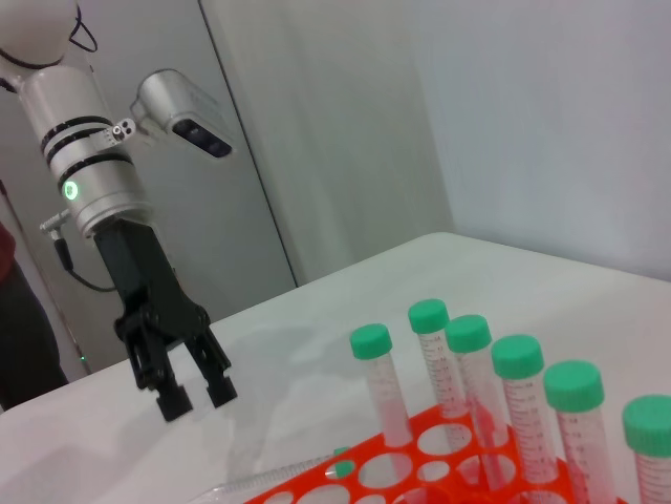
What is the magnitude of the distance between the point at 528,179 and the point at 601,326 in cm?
21.9

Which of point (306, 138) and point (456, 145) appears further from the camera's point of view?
point (306, 138)

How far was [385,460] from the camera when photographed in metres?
0.335

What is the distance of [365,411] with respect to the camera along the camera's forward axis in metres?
0.493

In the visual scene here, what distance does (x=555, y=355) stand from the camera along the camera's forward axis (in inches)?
19.71

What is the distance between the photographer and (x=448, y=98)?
77.0cm

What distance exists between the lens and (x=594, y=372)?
0.720 ft

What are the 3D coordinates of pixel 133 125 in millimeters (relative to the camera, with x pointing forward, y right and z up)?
(433, -141, 87)

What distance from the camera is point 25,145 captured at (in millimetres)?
1829

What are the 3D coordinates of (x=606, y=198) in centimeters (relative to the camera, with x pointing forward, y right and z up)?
(60.2, 24.9, 5.2)

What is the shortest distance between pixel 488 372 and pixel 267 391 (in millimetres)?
319

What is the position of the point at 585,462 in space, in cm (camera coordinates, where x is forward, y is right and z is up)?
(23.1, 8.8, -7.5)

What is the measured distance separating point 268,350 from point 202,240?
143.5 cm

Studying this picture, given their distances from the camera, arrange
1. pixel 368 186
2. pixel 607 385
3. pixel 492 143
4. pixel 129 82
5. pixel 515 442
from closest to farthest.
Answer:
pixel 515 442
pixel 607 385
pixel 492 143
pixel 368 186
pixel 129 82

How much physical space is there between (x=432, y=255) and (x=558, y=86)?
10.60 inches

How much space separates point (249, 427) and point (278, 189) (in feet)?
4.659

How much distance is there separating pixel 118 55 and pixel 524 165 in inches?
59.93

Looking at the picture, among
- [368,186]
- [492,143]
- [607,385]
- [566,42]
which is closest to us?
[607,385]

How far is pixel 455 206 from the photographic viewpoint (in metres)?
0.846

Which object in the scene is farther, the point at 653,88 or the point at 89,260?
the point at 89,260

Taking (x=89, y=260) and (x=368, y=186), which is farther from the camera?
(x=89, y=260)

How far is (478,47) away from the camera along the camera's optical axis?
27.09 inches

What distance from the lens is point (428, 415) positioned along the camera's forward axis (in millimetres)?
337
